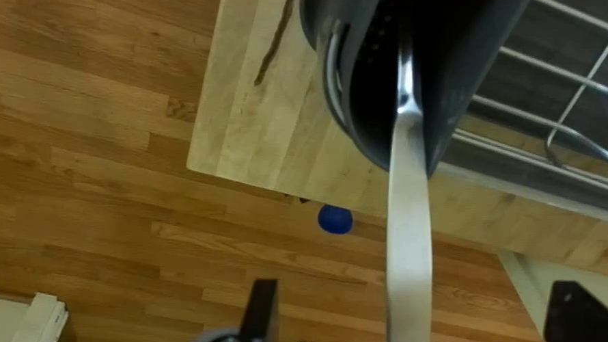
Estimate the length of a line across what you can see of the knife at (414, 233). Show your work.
Actual size ~ 1.9 cm
Edges: (387, 233), (431, 233)
Size in pixels = 431 - 387 = 44 px
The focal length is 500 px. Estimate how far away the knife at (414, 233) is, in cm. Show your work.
Depth = focal length * actual size / size in pixels = 500 * 1.9 / 44 = 21.6 cm
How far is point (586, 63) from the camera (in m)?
0.301
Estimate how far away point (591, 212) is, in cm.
27.9
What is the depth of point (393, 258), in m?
0.204
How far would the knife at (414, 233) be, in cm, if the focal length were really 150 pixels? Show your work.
Depth = focal length * actual size / size in pixels = 150 * 1.9 / 44 = 6.5 cm
